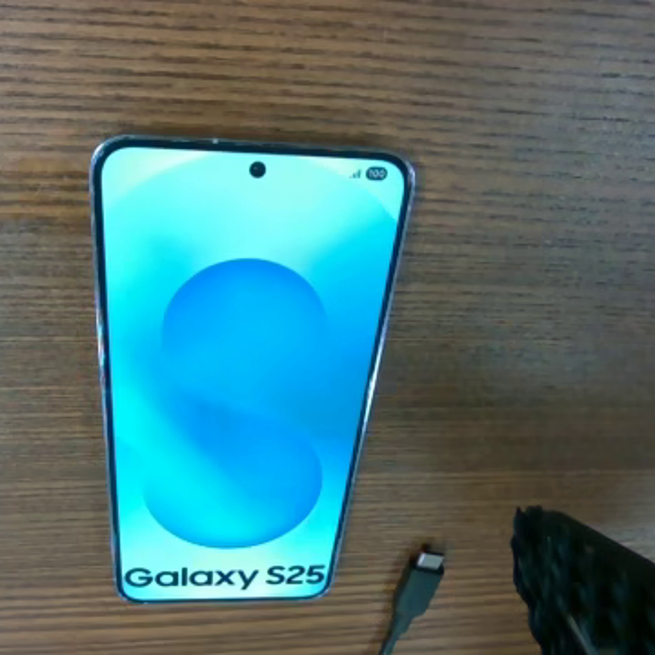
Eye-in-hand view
- the phone width (mm): 70
